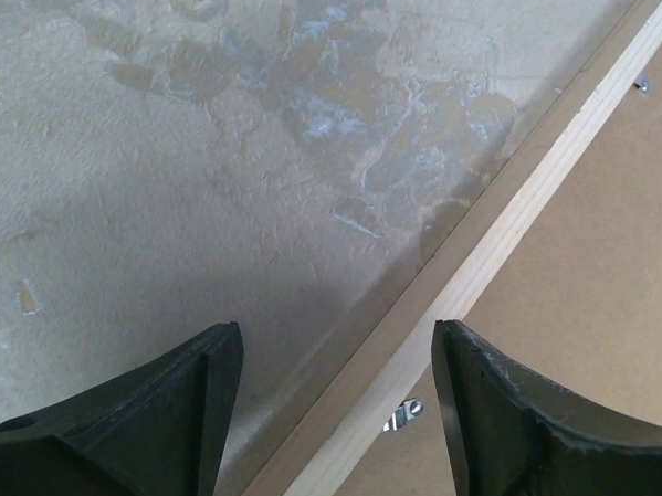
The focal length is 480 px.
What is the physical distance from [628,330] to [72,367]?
0.238 metres

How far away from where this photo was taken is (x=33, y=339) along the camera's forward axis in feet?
0.437

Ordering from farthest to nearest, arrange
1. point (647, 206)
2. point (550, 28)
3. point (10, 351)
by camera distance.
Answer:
point (647, 206)
point (550, 28)
point (10, 351)

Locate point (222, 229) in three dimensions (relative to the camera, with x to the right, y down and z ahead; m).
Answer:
(-0.034, -0.006, 0.153)

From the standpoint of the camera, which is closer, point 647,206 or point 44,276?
point 44,276

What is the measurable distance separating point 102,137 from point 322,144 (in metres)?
0.068

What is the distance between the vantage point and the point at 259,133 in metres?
0.157

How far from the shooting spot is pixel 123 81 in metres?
0.141

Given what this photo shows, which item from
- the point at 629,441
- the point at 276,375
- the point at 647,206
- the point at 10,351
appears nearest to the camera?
the point at 629,441

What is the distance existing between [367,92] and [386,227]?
4.9cm

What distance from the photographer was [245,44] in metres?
0.155

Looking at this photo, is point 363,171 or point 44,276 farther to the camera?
point 363,171

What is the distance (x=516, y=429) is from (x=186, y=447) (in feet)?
0.232

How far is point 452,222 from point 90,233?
127mm

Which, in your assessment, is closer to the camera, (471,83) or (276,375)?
(276,375)

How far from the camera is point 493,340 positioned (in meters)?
0.191

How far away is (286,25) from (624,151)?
0.562 feet

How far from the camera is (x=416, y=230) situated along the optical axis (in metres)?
0.182

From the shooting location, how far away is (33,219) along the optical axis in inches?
5.22

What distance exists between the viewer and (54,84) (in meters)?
0.134

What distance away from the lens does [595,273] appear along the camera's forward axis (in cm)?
21.5

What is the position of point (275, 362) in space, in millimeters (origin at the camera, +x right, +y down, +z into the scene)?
(-18, 38, 160)

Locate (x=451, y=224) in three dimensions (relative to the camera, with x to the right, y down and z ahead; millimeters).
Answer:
(49, -9, 188)
